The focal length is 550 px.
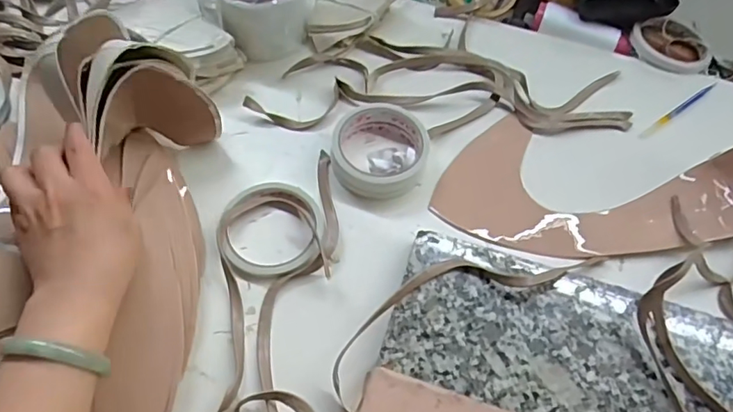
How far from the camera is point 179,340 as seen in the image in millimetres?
422

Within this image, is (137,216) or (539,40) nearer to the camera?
(137,216)

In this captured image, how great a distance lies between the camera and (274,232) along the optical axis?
49.7 cm

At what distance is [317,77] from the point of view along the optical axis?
0.580 m

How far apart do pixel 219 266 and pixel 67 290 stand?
0.130m

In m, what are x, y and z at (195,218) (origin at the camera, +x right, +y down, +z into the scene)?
(-0.152, 0.011, 0.485)

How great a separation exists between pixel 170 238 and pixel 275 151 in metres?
0.142

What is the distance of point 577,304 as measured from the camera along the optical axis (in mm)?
443

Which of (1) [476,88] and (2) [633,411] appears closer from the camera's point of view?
(2) [633,411]

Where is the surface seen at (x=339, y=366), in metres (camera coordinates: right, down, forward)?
(-0.020, 0.122, 0.417)

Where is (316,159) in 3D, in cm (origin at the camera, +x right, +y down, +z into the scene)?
(-4.9, -4.5, 53.6)

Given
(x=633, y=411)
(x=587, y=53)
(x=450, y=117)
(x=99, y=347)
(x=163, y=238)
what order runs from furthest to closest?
(x=587, y=53)
(x=450, y=117)
(x=163, y=238)
(x=633, y=411)
(x=99, y=347)

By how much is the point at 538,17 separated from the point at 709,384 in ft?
1.376

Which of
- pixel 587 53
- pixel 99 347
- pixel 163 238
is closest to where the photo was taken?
pixel 99 347

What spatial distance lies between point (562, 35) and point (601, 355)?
367mm

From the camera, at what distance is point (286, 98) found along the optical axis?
22.47 inches

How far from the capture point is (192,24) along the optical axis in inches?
21.60

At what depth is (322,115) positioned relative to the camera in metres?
0.555

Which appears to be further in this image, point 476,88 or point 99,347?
point 476,88

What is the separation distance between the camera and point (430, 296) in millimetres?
443

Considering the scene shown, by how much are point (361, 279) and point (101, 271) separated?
0.664 feet

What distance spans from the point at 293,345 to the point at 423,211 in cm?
17.0

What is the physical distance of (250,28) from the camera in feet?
1.854
